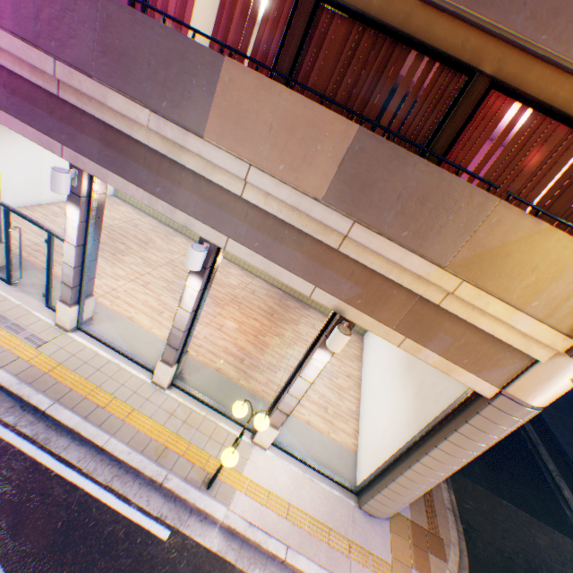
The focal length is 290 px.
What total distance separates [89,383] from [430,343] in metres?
7.19

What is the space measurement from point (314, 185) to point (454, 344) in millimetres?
3404

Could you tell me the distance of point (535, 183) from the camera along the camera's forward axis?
479 centimetres

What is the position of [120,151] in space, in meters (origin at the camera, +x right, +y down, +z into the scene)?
(-2.88, -2.34, 4.98)

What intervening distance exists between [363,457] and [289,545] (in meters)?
2.89

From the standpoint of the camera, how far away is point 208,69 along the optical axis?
3924 millimetres

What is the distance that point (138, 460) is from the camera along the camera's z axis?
225 inches

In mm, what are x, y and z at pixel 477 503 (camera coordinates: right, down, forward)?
(5801, 6589, 8695)

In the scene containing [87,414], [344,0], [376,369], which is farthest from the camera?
[376,369]

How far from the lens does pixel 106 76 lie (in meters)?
4.33

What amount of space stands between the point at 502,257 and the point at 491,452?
11.0 meters

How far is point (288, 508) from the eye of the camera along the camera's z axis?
6172 millimetres

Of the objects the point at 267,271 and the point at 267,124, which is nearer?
the point at 267,124

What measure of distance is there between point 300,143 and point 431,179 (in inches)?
71.0

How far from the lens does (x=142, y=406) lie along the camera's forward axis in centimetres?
660

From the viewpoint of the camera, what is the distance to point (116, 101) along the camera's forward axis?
14.6 feet

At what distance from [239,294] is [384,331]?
7.90 m

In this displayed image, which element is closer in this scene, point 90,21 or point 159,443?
point 90,21

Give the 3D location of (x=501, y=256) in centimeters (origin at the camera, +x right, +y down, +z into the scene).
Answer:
(288, -40, 384)

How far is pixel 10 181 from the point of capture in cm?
966

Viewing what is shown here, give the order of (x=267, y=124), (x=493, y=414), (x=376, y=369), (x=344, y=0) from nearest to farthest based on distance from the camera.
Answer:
(x=267, y=124) → (x=344, y=0) → (x=493, y=414) → (x=376, y=369)

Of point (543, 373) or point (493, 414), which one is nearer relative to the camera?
point (543, 373)

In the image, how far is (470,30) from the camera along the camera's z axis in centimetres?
407
